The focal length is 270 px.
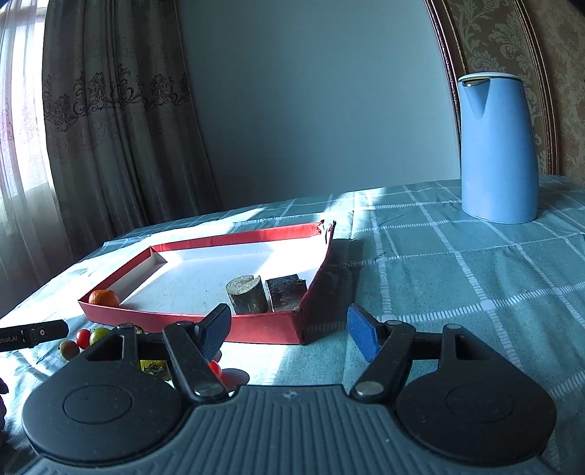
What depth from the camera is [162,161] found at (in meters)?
1.200

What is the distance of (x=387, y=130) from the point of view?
97.1 cm

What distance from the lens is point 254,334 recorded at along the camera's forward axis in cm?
21.5

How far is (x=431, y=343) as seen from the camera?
0.269ft

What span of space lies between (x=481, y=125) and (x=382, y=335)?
1.268ft

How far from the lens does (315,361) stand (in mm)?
189

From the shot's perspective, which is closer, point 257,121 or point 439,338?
point 439,338

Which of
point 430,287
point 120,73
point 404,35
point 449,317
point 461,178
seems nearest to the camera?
point 449,317

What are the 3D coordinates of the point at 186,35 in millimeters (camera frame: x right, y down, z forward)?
(-587, -1189, 1148)

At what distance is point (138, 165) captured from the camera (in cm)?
104.7

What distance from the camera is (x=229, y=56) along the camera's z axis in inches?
44.07

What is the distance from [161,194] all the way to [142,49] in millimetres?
792

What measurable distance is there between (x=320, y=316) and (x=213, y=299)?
0.134 m

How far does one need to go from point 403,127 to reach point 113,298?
3.484 feet

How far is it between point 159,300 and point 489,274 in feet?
1.266

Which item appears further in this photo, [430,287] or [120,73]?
[120,73]

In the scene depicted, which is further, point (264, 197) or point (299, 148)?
point (264, 197)

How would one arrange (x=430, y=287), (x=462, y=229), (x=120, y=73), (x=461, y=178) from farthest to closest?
(x=120, y=73) > (x=461, y=178) > (x=462, y=229) > (x=430, y=287)

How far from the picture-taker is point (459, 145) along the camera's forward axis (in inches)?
30.42

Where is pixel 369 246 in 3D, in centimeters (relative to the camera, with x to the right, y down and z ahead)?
(10.3, 0.4, 34.7)

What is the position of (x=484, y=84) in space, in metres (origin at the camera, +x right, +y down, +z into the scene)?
(0.279, -0.228, 0.267)

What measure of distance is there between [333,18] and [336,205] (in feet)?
2.992

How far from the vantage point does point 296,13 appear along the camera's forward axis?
899 mm
